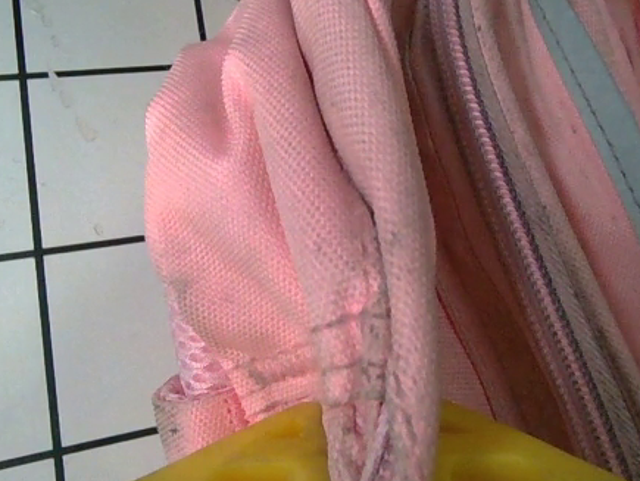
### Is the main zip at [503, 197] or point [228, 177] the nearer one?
The nearer to the camera, of the main zip at [503, 197] and point [228, 177], is point [228, 177].

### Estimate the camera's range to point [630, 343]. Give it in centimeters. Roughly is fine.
In camera coordinates, point [630, 343] has a depth of 11 centimeters.

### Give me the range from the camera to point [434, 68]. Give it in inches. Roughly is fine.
In camera coordinates, point [434, 68] has a depth of 5 inches.

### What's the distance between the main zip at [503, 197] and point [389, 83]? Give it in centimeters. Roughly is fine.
The distance from the main zip at [503, 197] to point [389, 83] is 4 centimeters.

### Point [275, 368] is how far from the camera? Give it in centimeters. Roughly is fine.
Seen from the camera, point [275, 368] lies at a depth of 9 centimeters.

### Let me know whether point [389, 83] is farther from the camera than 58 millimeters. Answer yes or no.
yes

